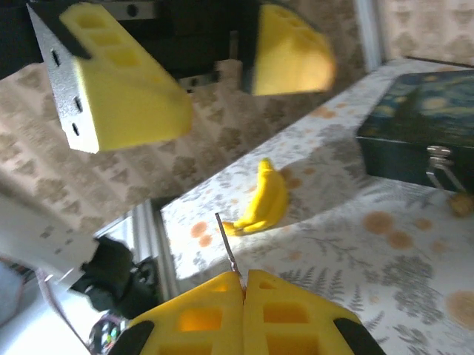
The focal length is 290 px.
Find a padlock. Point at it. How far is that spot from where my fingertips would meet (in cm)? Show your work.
Where the fingertips would meet: pixel (242, 287), depth ≈ 9.3 cm
Padlock: pixel (461, 203), depth ≈ 36.7 cm
Ahead = object depth − fingertip depth = 36.7 − 9.3 = 27.4 cm
Right of the fingertips ≈ 28.4 cm
Down from the fingertips ≈ -0.3 cm
Distance = √(ahead² + right² + down²) = √(27.4² + 28.4² + (-0.3)²) = 39.5 cm
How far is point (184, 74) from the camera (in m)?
0.186
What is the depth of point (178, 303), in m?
0.072
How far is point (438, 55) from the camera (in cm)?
64.2
